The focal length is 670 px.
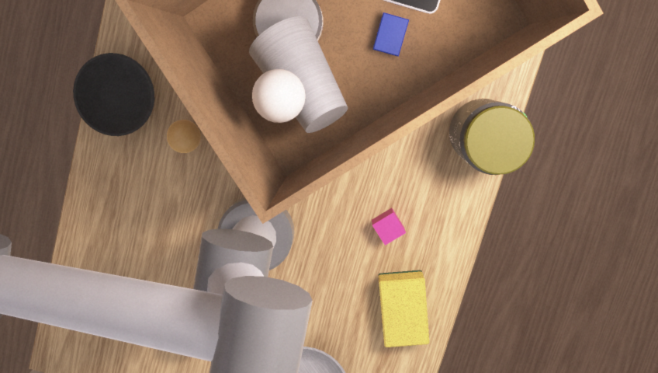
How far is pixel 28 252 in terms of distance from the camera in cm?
162.4

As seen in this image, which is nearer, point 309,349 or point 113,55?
point 113,55

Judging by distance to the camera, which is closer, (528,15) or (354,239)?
(528,15)

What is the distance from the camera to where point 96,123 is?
852mm

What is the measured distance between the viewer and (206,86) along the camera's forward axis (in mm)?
740

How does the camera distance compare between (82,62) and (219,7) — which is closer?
(219,7)

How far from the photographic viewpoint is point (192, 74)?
706 millimetres

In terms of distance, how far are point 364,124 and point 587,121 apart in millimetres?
856

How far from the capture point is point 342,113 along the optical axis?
765 mm

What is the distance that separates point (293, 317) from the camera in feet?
1.755

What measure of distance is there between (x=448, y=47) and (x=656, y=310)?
108.8cm

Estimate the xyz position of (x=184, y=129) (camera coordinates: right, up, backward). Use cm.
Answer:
(-18.1, 7.1, -83.5)

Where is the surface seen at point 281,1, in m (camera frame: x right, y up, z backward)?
(-0.058, 0.223, -0.804)

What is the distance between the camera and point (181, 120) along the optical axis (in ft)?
2.770

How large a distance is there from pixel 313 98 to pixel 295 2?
0.147 meters

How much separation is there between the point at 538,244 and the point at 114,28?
1.106m

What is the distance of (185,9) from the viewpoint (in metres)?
0.815
